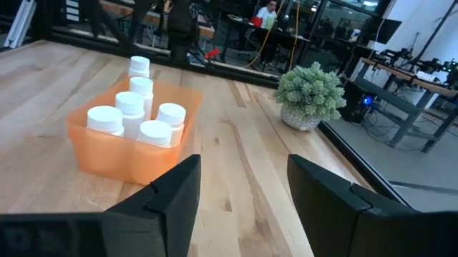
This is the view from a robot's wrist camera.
Input: Which direction, left or right, aligns the end effector with the pill bottle near <129, 99>? Tell me briefly.
Output: Left, no doubt.
Input: If I'm looking through this camera, how far away is the pill bottle near <129, 99>? No need to be exact. Tell me briefly.
Output: 0.31 m, roughly.
Input: State the distance between the gripper fingertips and the round white cap near <104, 115>. No need to be exact. Answer in a sentence.
Output: That's about 0.22 m.
Input: How far is the bottle cap near <154, 135> from me, looking through this camera? No need to be exact. Tell me briefly.
Output: 0.27 m or so.
Input: From the wrist camera view, is the bottle cap near <154, 135> on the gripper's left side?
Output: yes
